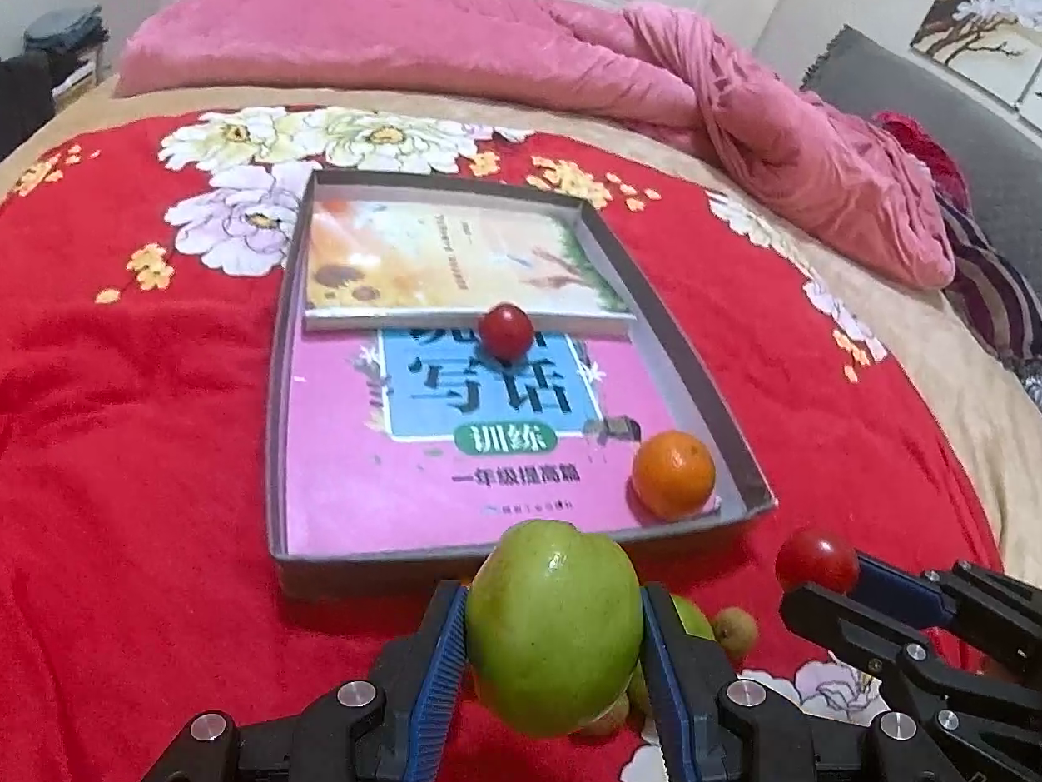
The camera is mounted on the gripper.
With the orange seen at (672, 466) as the destination, does the green fruit seen at (556, 598) travel closer to the camera or farther from the camera? Format: JSON
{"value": "farther"}
As seen in the frame, should the green fruit seen at (556, 598) be carried up or down to reach the orange seen at (672, 466)? Format: JSON
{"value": "up"}
Suppose the fingers open to 3 in. Is the green fruit seen at (556, 598) narrow enough to slip between them? Format: JSON
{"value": true}
